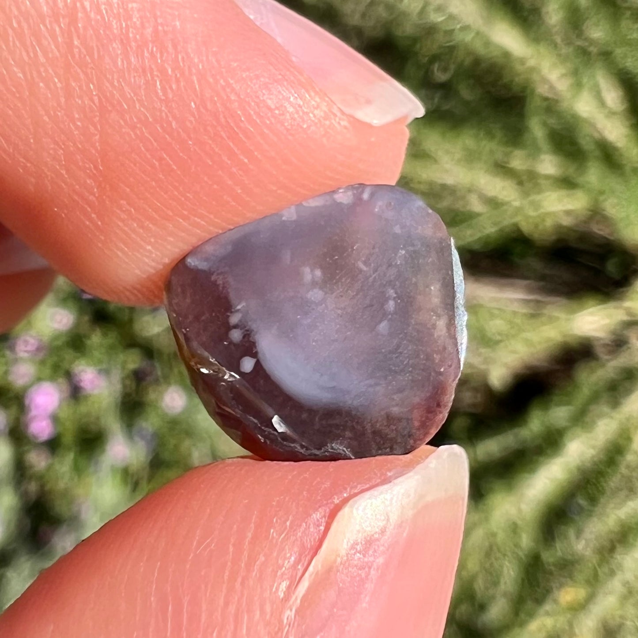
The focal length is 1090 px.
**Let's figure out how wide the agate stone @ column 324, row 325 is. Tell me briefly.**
Maybe 14 mm.

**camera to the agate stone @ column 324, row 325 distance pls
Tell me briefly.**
Estimated at 54 mm.

